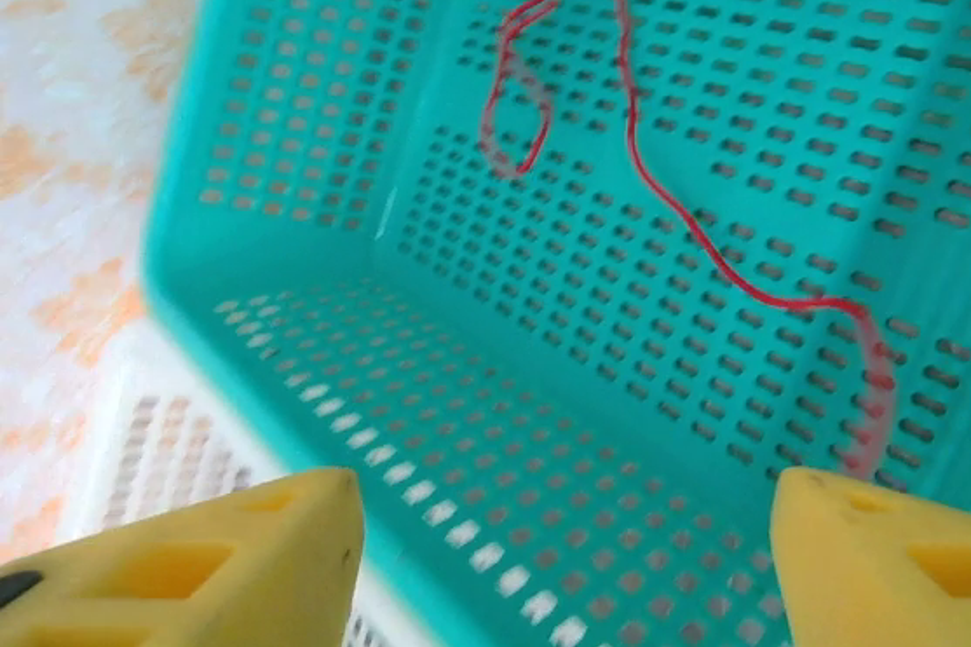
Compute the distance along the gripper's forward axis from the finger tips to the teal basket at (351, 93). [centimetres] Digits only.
26.0
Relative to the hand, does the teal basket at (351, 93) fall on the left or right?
left
